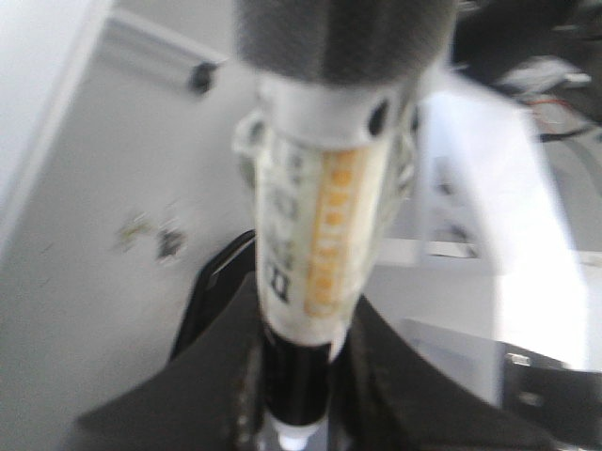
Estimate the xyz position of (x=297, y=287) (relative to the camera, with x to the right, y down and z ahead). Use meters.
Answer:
(-0.001, 0.014, 0.076)

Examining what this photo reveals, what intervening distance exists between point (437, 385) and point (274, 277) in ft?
0.10

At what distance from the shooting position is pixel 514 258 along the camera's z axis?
502mm

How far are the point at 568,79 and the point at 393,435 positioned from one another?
1.462 feet

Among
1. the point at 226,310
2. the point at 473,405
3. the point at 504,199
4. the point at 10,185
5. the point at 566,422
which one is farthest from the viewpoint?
the point at 504,199

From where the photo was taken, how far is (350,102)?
56mm

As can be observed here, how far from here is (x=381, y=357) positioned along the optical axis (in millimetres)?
80

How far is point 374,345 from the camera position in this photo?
0.09 meters

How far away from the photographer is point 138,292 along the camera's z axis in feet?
3.36

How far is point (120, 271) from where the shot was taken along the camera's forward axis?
3.318 ft

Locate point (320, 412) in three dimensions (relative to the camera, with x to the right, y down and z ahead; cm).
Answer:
(0.4, 4.4, 9.9)

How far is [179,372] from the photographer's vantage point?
0.07m

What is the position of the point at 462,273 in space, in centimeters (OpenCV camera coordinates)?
(18.7, 8.1, 54.1)

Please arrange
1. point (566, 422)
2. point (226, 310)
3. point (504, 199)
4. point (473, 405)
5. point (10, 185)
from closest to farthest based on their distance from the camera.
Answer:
point (473, 405), point (226, 310), point (566, 422), point (10, 185), point (504, 199)

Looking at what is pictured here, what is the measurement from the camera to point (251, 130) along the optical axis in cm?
12.3

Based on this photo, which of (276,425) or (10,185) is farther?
(10,185)

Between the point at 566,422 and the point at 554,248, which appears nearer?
the point at 566,422

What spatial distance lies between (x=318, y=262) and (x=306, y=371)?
0.03m

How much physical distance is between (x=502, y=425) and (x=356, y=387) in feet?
0.07

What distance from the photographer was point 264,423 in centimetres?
10.0

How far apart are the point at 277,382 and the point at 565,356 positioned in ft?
1.73

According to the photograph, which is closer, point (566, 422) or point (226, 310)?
point (226, 310)
